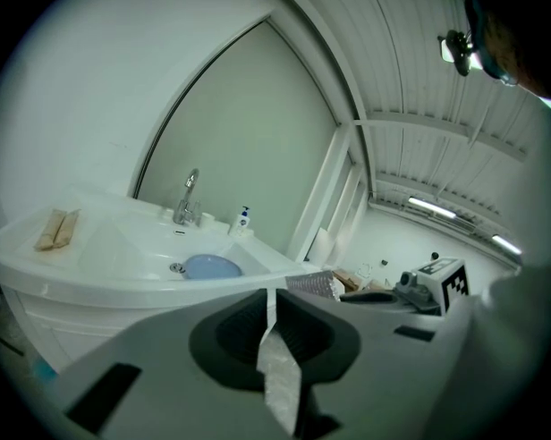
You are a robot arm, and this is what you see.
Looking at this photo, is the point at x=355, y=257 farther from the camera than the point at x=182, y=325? Yes
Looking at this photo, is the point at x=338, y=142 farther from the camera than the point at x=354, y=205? No
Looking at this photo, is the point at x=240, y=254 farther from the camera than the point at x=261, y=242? No
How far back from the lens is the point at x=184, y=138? Estimated at 0.602 m.
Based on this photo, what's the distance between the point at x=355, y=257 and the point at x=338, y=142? 3.701 m or so.
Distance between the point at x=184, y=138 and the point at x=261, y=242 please approx 0.791 m
